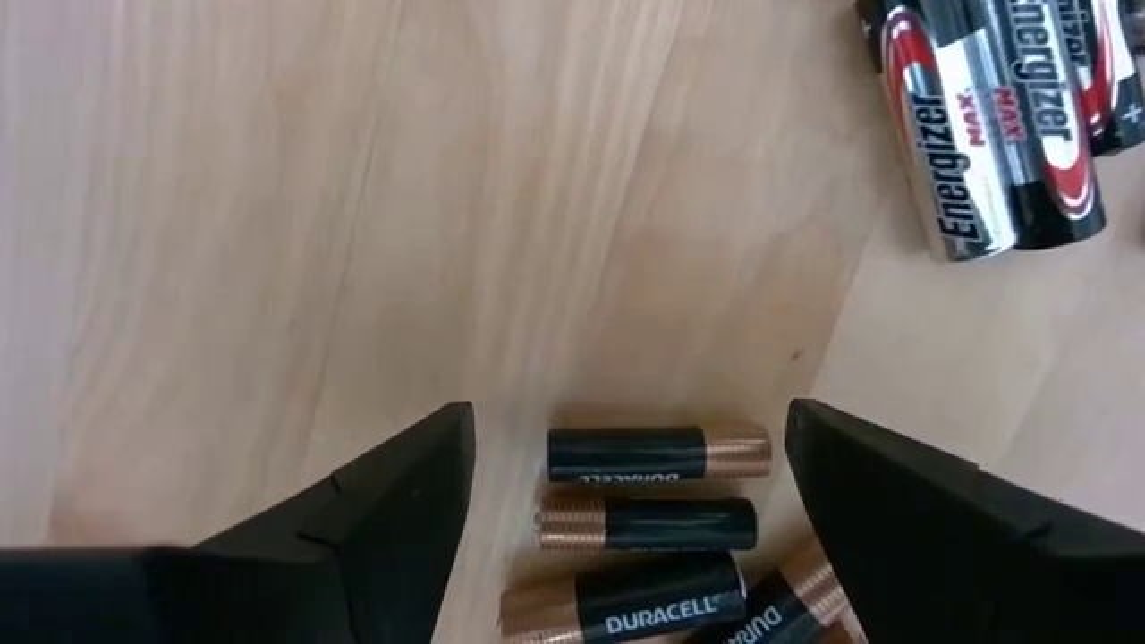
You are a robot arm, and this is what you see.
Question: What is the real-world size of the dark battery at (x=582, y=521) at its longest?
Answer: about 42 mm

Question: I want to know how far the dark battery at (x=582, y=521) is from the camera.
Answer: about 110 mm

